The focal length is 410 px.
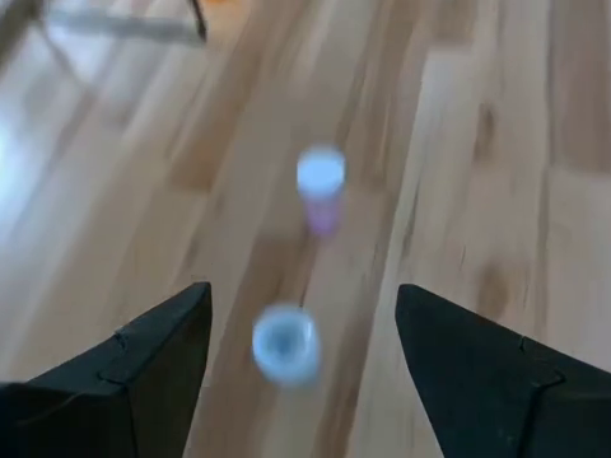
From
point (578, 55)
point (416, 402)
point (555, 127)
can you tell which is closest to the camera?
point (416, 402)

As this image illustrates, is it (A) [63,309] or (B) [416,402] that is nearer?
(B) [416,402]

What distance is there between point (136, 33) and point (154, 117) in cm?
10.8

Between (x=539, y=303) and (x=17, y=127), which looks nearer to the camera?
(x=539, y=303)

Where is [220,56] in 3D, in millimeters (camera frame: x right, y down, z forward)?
(-74, -150, 354)

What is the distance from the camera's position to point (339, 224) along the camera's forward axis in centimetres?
28.0

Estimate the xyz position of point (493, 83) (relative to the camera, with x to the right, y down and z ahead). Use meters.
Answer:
(0.141, -0.110, 0.321)

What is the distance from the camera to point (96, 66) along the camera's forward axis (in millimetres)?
360

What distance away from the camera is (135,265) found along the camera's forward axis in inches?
10.89

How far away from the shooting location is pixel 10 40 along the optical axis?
0.385 m

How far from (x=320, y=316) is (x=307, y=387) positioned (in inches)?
1.67

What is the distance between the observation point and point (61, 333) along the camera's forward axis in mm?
259

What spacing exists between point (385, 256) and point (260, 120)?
0.472 feet

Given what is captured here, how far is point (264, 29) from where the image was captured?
0.364 m

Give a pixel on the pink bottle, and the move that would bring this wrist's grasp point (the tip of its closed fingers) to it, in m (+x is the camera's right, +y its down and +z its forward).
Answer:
[320, 191], offset (0.005, -0.040, 0.114)

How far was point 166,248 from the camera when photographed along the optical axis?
0.280 meters

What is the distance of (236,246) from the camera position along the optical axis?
278mm

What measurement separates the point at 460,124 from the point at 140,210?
24.1cm

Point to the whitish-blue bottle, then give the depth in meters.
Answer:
(285,344), 0.191 meters
